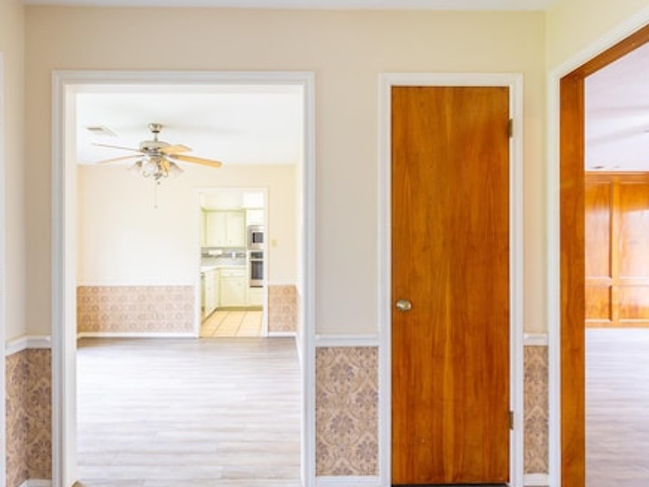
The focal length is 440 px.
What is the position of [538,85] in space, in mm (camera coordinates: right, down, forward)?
(1089, -808, 2394)

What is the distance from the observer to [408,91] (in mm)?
2315

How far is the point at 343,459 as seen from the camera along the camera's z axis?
2.23 metres

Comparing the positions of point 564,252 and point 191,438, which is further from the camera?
point 191,438

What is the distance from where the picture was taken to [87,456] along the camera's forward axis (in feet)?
8.12

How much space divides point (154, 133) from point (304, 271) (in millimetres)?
2892

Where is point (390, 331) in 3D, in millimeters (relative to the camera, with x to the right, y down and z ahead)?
(332, 453, 2268)

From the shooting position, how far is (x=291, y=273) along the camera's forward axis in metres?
6.25

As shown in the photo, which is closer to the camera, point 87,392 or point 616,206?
point 87,392

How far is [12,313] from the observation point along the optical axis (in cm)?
198

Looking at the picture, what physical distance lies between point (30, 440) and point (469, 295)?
235 centimetres

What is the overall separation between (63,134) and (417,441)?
7.83ft

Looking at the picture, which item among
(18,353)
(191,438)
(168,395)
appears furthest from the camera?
(168,395)

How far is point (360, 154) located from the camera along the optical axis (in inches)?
90.1

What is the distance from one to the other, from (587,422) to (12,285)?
384 cm

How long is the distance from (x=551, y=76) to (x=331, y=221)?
1325 mm

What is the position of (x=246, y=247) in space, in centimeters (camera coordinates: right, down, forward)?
(-170, 10, 931)

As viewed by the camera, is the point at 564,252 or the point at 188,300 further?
the point at 188,300

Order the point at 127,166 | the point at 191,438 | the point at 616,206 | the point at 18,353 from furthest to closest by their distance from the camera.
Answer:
the point at 616,206
the point at 127,166
the point at 191,438
the point at 18,353

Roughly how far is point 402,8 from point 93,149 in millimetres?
4121

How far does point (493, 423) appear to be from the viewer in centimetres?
231

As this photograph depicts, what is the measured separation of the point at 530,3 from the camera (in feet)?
7.63

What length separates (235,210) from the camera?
9427mm
